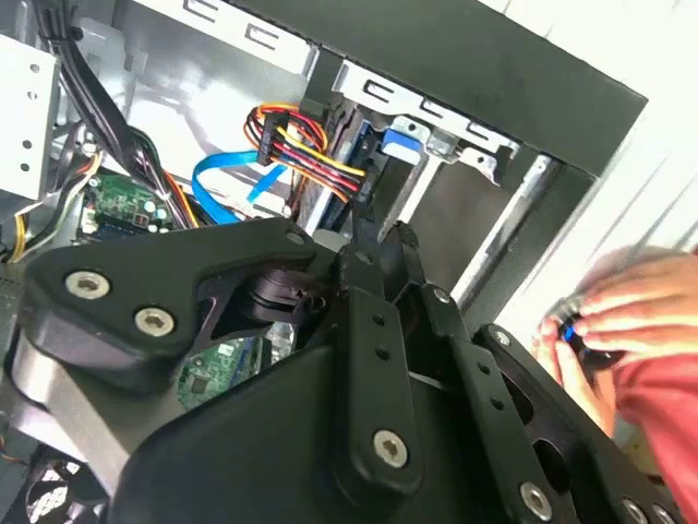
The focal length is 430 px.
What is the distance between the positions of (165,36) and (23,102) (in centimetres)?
16.3

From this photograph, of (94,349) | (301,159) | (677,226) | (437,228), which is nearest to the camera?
(94,349)

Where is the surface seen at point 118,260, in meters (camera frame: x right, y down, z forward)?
(-0.040, 0.000, 0.075)

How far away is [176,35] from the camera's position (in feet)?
0.97

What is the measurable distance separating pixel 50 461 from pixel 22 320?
14.75 inches

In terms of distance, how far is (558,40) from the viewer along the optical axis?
1.070 ft

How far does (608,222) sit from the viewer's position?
0.40 metres

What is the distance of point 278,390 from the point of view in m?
0.07

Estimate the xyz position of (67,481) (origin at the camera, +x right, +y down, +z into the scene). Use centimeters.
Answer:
(-22.8, 18.1, 34.8)

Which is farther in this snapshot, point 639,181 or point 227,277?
point 639,181

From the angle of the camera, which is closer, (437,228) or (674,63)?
(437,228)

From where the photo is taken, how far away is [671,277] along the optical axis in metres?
0.39

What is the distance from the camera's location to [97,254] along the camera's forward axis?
0.243ft

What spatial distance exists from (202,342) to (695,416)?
742mm

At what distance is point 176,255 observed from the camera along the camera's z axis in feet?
0.27

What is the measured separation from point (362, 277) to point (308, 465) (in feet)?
0.17

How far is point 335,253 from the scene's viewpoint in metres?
0.12

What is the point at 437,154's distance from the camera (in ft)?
0.64

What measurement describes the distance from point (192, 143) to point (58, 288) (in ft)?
0.97

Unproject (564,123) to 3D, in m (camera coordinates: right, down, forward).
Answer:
(0.088, -0.055, 0.174)

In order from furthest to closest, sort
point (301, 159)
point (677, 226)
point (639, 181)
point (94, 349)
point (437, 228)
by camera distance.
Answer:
point (677, 226)
point (639, 181)
point (437, 228)
point (301, 159)
point (94, 349)

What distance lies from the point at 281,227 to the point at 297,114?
0.13 metres

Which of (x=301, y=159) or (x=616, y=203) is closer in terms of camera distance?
(x=301, y=159)
